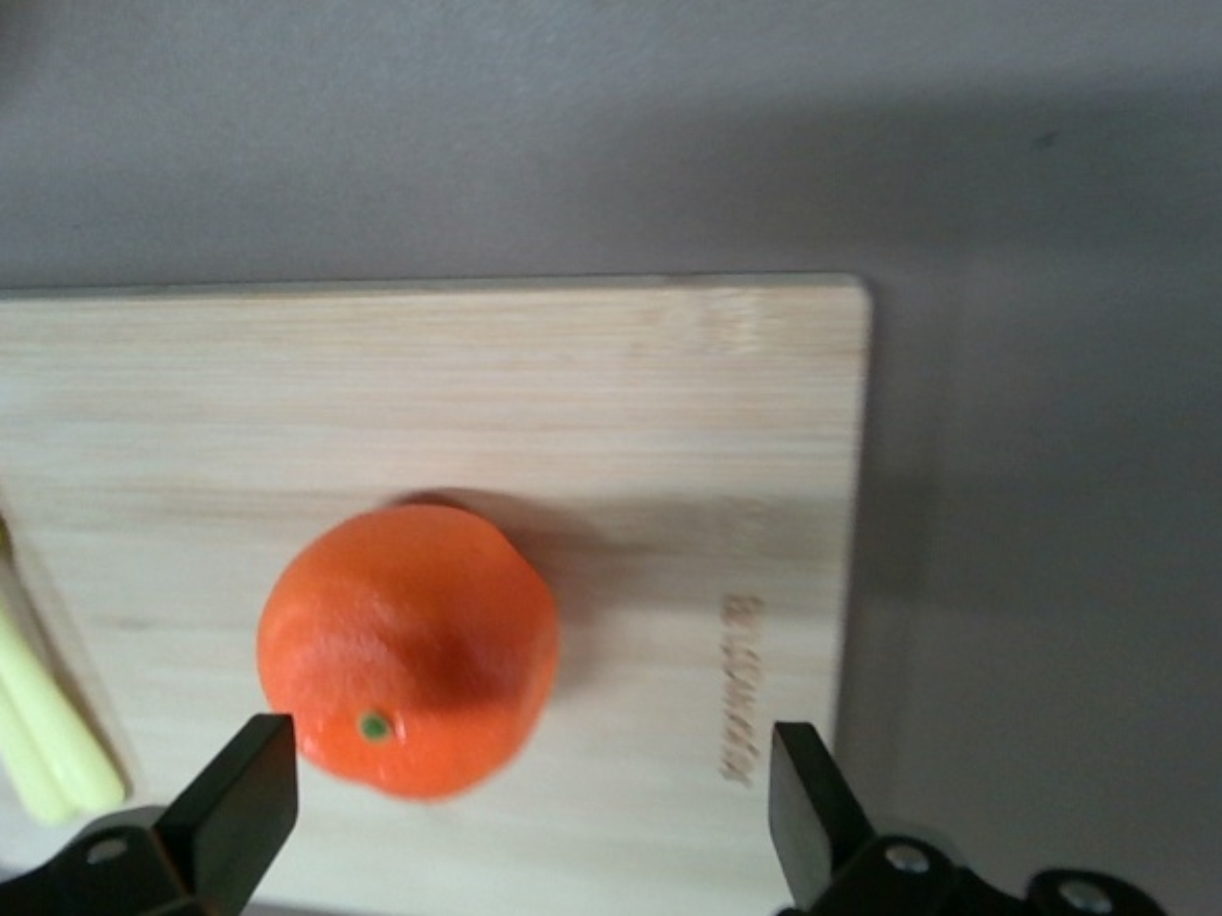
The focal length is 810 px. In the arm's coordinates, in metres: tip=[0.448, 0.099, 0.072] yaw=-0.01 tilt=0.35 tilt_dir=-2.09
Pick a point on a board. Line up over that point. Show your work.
Board: pixel (654, 431)
Spot straight below the gripper: (591, 587)
Gap right in the image ≈ 0.018 m
Gap up in the image ≈ 0.047 m
Image right, in the arm's axes = (cos(yaw), sin(yaw)) = (cos(-0.01), sin(-0.01)) = (1.000, -0.010)
Image up, in the arm's axes = (-sin(yaw), cos(yaw)) = (0.010, 1.000)
Move = gap right × image right + gap up × image up = 0.018 × (1.000, -0.010) + 0.047 × (0.010, 1.000) = (0.018, 0.047) m
Goal = tip + move = (0.448, 0.099) + (0.018, 0.047) = (0.466, 0.146) m
Length of the move = √(0.018² + 0.047²) = 0.050 m
Lined up before moving (within 0.02 m)? 0.050 ≥ 0.02, so no
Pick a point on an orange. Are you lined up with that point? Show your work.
Orange: pixel (409, 633)
Spot straight below the gripper: (591, 587)
Gap right in the image ≈ -0.032 m
Gap up in the image ≈ 0.017 m (measured in the arm's xy plane; from this camera angle, the point appears below the landing spot)
Image right, in the arm's axes = (cos(yaw), sin(yaw)) = (cos(-0.01), sin(-0.01)) = (1.000, -0.010)
Image up, in the arm's axes = (-sin(yaw), cos(yaw)) = (0.010, 1.000)
Move = gap right × image right + gap up × image up = -0.032 × (1.000, -0.010) + 0.017 × (0.010, 1.000) = (-0.032, 0.017) m
Goal = tip + move = (0.448, 0.099) + (-0.032, 0.017) = (0.416, 0.116) m
Length of the move = √((-0.032)² + 0.017²) = 0.036 m
Lined up (within 0.02 m)? 0.036 ≥ 0.02, so no
